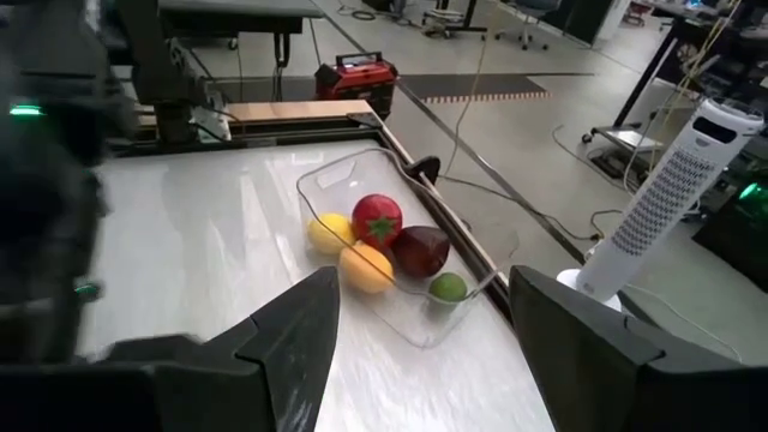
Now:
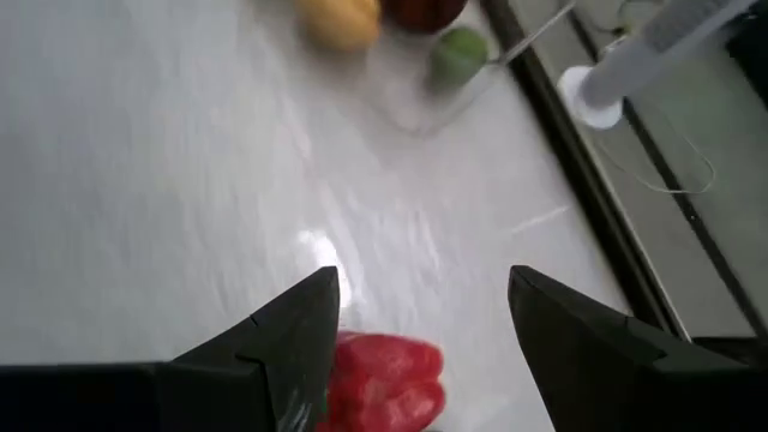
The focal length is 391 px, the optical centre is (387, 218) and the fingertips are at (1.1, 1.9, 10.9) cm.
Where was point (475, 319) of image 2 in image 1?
out of view
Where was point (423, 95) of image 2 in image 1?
[427, 318]
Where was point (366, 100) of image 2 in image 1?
[388, 326]
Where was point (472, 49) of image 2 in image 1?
[454, 289]
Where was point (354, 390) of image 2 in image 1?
out of view
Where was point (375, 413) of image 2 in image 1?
out of view
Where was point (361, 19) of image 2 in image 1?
[381, 275]
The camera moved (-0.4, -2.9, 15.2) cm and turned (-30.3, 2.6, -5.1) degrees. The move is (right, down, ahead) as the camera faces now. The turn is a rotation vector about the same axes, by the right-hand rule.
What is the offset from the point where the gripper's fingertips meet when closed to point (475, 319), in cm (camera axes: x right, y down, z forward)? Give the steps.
In image 1: out of view, so can't triangulate
Estimated depth ≈ 28.5 cm
Right of the camera = (x − centre x) × depth ÷ focal length = (475 − 387) × 28.5 ÷ 391 = 6.4 cm
Down from the camera = (y − centre y) × depth ÷ focal length = (319 − 218) × 28.5 ÷ 391 = 7.4 cm
Offset = (right, down, depth) − fingertips = (6.4, 7.4, 28.5) − (1.1, 1.9, 10.9) = (5.3, 5.5, 17.6) cm
Would the fingertips close on that exact spot? no
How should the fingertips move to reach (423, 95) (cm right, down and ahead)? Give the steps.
In image 1: (427, 318)
Lens distortion: small
Corrected for the turn = (427, 318) rotated by (30.3, -2.6, 5.1) degrees = (409, 109)
Parallax in x = 409 − 423 = -14 px
Pixels from centre = 409 − 387 = 22 px
Depth = (focal length × move right − pixels from centre × move ahead) ÷ parallax = (391 × (-0.4) − 22 × 15.2) ÷ (-14) = (-156.4 − 334.4) ÷ (-14) = -490.8 ÷ (-14) = 35.1 cm
Right of the camera = (x − centre x) × depth ÷ focal length = (423 − 387) × 35.1 ÷ 391 = 3.2 cm
Down from the camera = (y − centre y) × depth ÷ focal length = (95 − 218) × 35.1 ÷ 391 = -11.0 cm
Offset = (right, down, depth) − fingertips = (3.2, -11.0, 35.1) − (1.1, 1.9, 10.9) = (2.1, -12.9, 24.2) cm
Would the fingertips close on that exact spot? no
